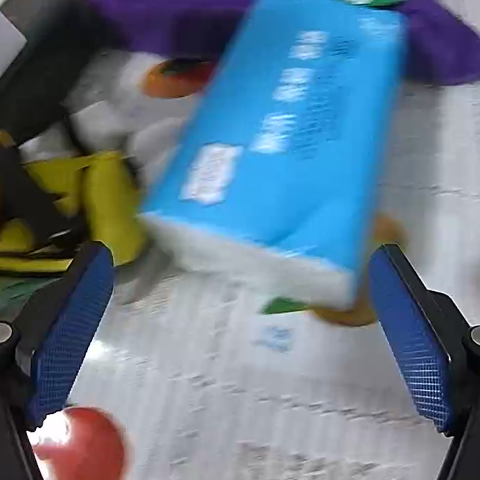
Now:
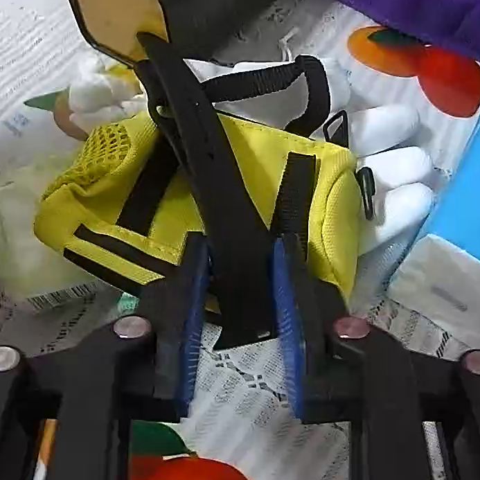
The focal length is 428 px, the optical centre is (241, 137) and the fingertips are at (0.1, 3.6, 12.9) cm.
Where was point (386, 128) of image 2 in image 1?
[152, 143]
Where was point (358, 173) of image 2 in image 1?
[131, 178]
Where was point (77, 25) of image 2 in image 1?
out of view
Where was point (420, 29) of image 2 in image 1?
[191, 52]
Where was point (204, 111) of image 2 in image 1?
[14, 169]
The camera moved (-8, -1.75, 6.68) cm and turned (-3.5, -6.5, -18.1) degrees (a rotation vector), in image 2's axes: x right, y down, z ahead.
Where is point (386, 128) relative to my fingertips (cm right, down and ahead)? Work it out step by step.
Same point in image 1: (152, 143)
Lens distortion: small
Without the rotation = (152, 143) rotated by (3.5, 6.5, 18.1) degrees = (207, 97)
Shift in x = 207 - 386 = -179 px
Pixels from centre = 207 - 241 = -34 px
Depth = (focal length * move right - pixels from centre * move ahead) / shift = (428 * (-8) - (-34) * 6.68) / (-179) = (-3424 - (-227.12)) / (-179) = -3196.88 / (-179) = 17.9 cm
Right of the camera ≈ 6.3 cm
Down from the camera ≈ -0.4 cm
Offset = (right, down, depth) - fingertips = (6.3, -0.4, 17.9) - (0.1, 3.6, 12.9) = (6.2, -4.0, 5.0) cm
If I closed now, would that point be between the fingertips? no
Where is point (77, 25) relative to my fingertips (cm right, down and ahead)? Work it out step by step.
Same point in image 1: out of view, so can't triangulate
Depth by eye ≈ 23.1 cm
Right of the camera ≈ -9.6 cm
Down from the camera ≈ -6.5 cm
Offset = (right, down, depth) - fingertips = (-9.6, -6.5, 23.1) - (0.1, 3.6, 12.9) = (-9.7, -10.1, 10.2) cm
If I closed now, would that point be between the fingertips? no
